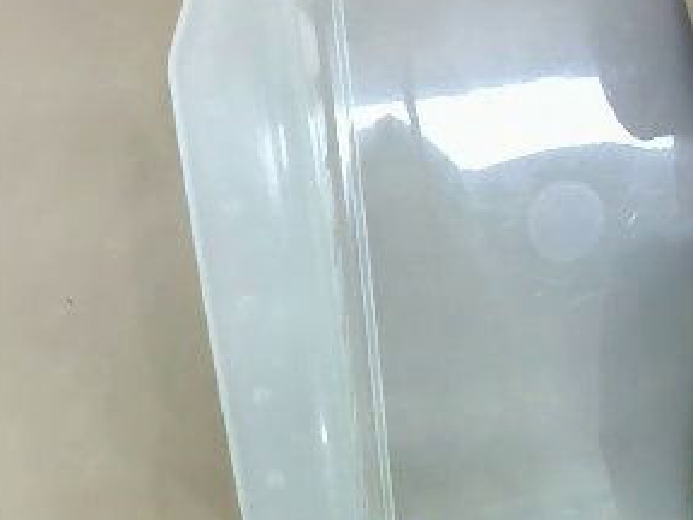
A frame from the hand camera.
The spot at column 6, row 480 is more remote from the camera than the wall at pixel column 282, row 340 by 8.6 cm.
Relative to the camera, the spot at column 268, row 386 sits at a depth of 8.6 cm.
As the crow flies, the spot at column 268, row 386 to the wall at pixel column 282, row 340 is 0.5 cm.
Of the spot at column 63, row 68 and the spot at column 395, row 477, the one nearer the lens is the spot at column 63, row 68.
A straight line from the spot at column 193, row 497 to the spot at column 63, row 68 would be 9.0 cm long.
